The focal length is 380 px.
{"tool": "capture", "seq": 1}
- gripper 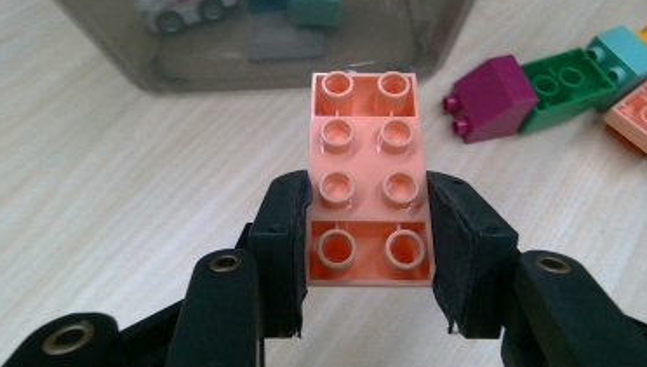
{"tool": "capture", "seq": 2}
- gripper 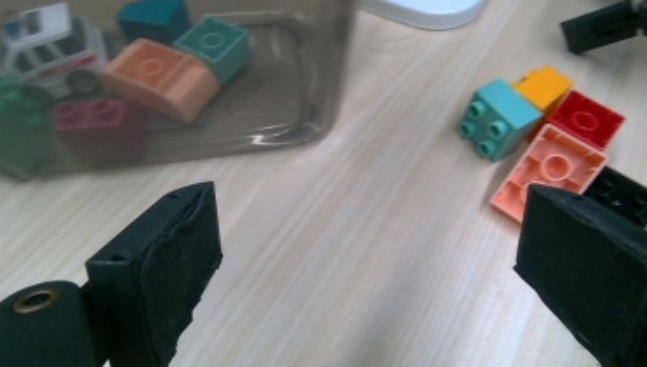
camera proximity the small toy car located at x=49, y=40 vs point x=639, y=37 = small toy car located at x=49, y=40
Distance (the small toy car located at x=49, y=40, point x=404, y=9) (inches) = 8.8
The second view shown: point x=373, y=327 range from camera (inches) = 6.6
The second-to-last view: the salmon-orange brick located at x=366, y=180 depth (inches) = 4.8
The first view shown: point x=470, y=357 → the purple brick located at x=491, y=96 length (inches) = 4.9
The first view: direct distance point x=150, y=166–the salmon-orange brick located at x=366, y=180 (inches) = 5.6
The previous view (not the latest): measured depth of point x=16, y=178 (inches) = 8.4
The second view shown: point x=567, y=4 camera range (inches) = 11.6
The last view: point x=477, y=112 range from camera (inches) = 8.1
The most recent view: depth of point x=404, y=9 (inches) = 10.8
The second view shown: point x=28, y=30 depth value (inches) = 8.2
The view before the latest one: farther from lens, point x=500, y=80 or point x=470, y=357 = point x=500, y=80
